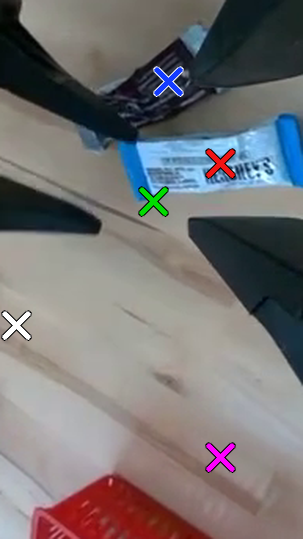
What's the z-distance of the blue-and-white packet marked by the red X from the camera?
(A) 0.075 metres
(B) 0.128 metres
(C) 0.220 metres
(C) 0.220 metres
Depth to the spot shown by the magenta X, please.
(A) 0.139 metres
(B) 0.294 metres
(B) 0.294 metres
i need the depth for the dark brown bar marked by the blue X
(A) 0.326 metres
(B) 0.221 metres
(B) 0.221 metres
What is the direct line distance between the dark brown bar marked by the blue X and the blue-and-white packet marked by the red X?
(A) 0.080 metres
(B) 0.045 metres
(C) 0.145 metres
(B) 0.045 metres
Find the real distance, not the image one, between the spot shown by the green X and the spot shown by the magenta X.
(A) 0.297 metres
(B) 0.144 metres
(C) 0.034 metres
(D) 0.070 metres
(B) 0.144 metres
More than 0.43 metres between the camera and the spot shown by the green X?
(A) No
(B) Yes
(A) No
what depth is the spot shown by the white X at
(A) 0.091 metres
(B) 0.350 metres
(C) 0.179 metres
(B) 0.350 metres
